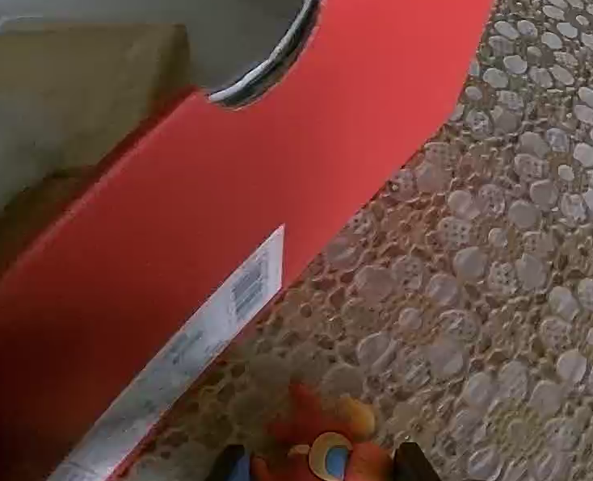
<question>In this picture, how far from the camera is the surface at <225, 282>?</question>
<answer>14.1 cm</answer>
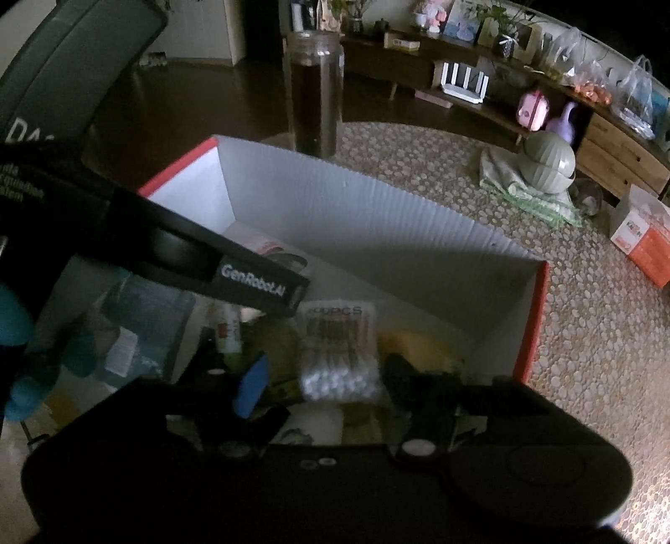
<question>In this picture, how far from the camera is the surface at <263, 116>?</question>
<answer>157.7 cm</answer>
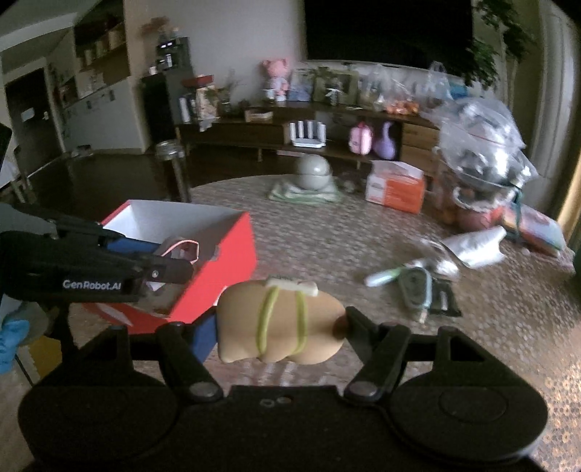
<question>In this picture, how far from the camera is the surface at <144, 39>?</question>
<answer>202.7 cm</answer>
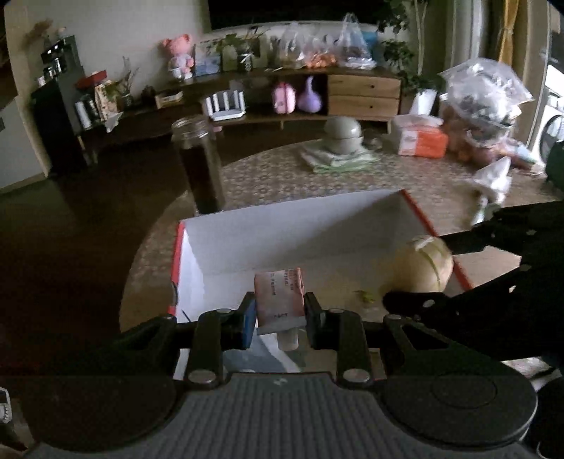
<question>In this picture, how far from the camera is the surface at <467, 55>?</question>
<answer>112.3 cm</answer>
